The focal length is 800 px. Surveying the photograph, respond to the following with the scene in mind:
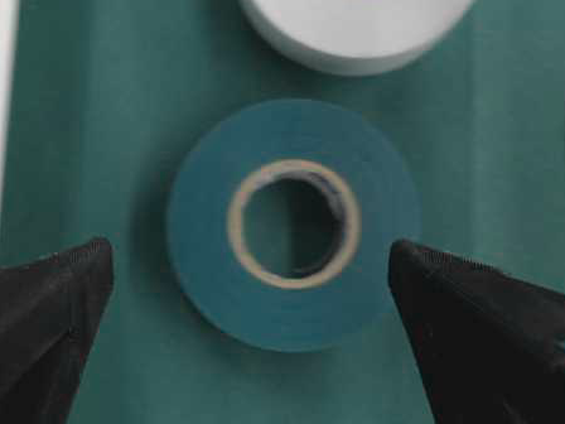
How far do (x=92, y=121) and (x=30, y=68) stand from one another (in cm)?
2.5

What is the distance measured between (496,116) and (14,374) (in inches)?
7.29

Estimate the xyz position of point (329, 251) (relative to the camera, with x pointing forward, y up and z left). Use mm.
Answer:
(240, -12, -14)

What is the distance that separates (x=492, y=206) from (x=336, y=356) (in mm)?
67

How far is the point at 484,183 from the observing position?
0.827 feet

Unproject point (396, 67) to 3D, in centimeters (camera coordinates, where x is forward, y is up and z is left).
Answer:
(25.1, 4.4, -3.5)

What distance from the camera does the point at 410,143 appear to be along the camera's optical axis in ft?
0.826

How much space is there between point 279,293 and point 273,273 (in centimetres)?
1.8

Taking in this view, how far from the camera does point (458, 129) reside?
9.99 inches

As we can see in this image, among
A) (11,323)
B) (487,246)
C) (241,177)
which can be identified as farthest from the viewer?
(487,246)

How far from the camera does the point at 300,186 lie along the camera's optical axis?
246 millimetres

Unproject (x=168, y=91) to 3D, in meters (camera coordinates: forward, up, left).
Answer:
(0.246, 0.037, 0.035)

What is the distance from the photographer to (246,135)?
0.230 metres

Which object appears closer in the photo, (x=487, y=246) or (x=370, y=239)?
(x=370, y=239)

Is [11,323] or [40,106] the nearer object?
[11,323]

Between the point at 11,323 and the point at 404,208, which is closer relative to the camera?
the point at 11,323

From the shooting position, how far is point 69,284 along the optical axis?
13.6cm

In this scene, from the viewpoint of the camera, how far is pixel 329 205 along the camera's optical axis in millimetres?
244

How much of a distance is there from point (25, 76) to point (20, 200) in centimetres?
3.8

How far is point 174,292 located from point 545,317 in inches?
5.62

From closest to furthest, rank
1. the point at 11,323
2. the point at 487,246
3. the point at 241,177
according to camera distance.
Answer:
the point at 11,323 → the point at 241,177 → the point at 487,246

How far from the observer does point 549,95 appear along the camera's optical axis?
0.847ft

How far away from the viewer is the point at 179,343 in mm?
237
